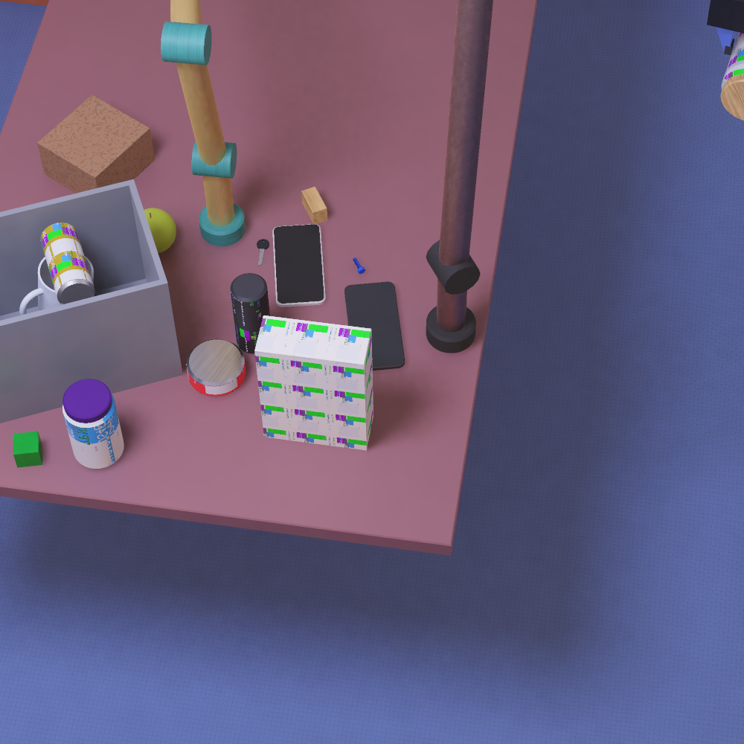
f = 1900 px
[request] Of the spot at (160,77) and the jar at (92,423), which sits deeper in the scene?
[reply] spot at (160,77)
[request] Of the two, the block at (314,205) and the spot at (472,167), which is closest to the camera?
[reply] spot at (472,167)
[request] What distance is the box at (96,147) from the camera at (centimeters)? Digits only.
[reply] 297
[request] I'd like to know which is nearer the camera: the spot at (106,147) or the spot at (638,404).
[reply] spot at (106,147)
